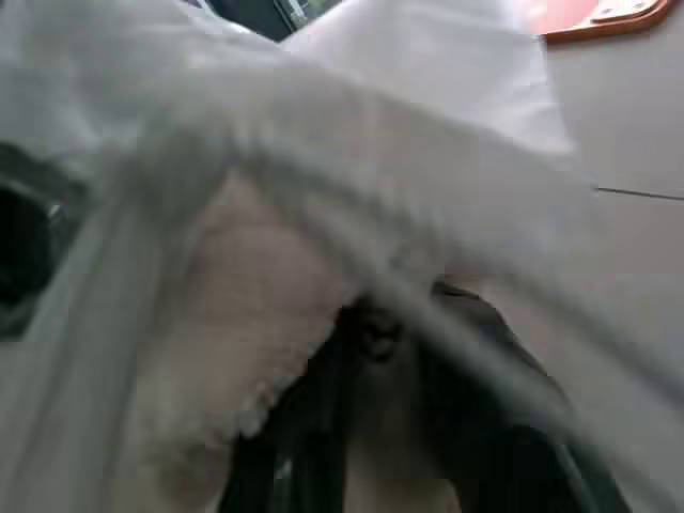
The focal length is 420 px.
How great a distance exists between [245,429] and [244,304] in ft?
0.075

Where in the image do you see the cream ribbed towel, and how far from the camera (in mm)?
(239, 332), 68 mm

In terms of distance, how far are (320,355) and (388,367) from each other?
0.052 ft

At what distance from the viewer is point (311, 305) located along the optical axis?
0.067 meters

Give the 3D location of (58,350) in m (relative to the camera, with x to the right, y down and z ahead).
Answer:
(-0.067, 0.023, 0.101)

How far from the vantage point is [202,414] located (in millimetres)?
68

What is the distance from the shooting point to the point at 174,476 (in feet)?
0.224

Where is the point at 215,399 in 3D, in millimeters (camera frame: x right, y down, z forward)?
(-19, 22, 65)

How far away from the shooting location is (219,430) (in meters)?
0.060

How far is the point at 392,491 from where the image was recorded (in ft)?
0.243

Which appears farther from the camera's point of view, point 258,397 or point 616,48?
point 616,48

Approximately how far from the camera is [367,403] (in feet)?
0.240

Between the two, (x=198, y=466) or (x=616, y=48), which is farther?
(x=616, y=48)

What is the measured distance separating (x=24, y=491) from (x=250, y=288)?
64 mm

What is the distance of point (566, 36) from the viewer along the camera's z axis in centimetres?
28.4

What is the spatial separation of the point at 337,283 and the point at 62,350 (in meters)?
0.076

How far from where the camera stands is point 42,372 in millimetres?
101
